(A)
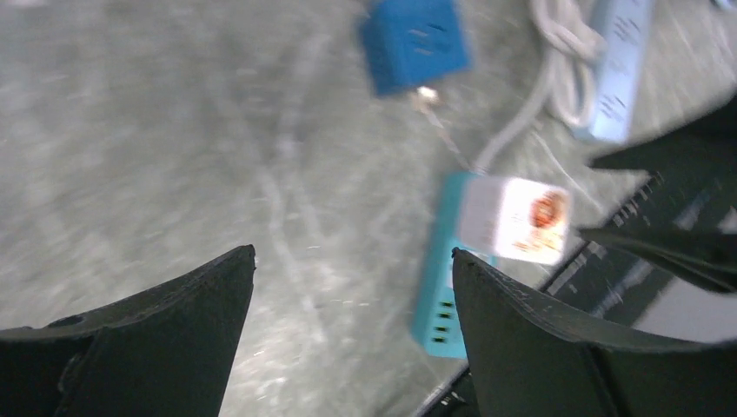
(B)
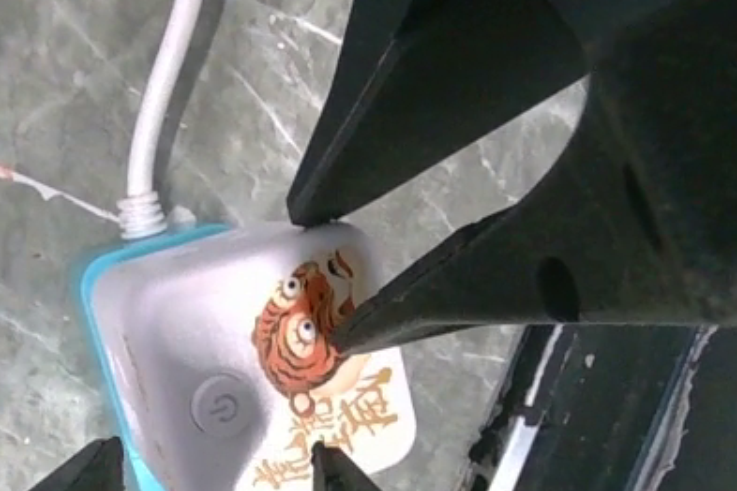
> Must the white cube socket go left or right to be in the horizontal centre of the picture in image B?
right
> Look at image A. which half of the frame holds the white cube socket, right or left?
right
